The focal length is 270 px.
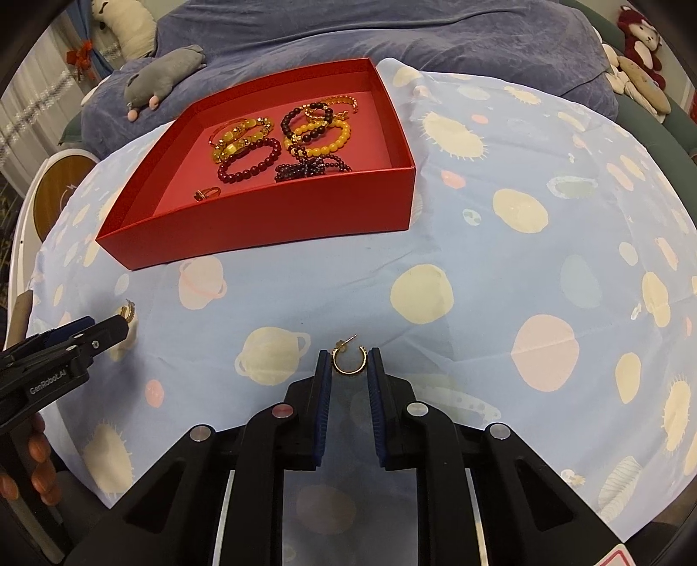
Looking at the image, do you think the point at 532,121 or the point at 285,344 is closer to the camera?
the point at 285,344

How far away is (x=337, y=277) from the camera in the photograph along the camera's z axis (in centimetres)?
15.5

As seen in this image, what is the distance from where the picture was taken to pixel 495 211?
16.4 centimetres

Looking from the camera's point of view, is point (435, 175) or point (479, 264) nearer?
point (479, 264)

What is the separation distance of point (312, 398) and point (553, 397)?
0.126 metres

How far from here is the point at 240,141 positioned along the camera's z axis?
0.776ft

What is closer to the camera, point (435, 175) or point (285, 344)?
point (285, 344)

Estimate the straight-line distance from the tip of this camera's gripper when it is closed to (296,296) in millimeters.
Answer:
53

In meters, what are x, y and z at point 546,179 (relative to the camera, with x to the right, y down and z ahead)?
(0.171, -0.099, 0.175)

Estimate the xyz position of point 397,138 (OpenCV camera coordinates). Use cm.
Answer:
(3.0, -9.7, 14.8)

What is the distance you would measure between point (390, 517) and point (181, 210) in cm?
20.0

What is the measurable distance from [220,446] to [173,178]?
0.984 feet

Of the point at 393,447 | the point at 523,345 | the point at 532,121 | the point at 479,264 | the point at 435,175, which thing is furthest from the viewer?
the point at 532,121

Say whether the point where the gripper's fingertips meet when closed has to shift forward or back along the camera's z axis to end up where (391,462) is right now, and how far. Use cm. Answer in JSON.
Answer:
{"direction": "back", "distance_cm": 6.9}

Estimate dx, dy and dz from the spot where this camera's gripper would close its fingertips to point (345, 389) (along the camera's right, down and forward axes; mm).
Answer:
(-3, 11, -2)

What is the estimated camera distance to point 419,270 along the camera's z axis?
0.150 meters

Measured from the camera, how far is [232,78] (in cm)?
61.6

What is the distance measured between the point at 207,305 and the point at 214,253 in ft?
0.133

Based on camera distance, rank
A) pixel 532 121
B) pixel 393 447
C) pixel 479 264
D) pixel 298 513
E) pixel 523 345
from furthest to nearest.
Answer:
pixel 532 121, pixel 479 264, pixel 523 345, pixel 298 513, pixel 393 447

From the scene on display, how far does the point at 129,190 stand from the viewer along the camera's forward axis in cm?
17.7

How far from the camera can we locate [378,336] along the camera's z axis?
137 mm

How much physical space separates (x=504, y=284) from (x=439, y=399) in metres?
0.076

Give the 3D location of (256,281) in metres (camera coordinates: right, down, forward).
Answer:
(-0.058, -0.007, 0.162)

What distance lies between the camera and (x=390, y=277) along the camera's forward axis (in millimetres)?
151

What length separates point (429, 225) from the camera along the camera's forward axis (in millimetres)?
162

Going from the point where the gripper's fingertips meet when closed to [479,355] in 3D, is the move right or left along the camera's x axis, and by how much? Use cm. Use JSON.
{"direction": "right", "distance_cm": 6.5}

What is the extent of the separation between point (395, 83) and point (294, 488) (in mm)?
402
